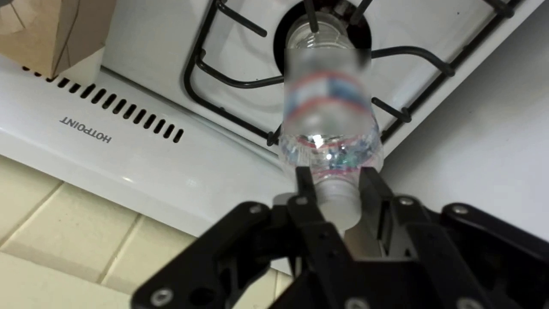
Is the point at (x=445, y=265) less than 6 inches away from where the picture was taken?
yes

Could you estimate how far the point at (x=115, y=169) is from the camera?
approximately 29.8 centimetres

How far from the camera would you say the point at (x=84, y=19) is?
approximately 22.3 centimetres

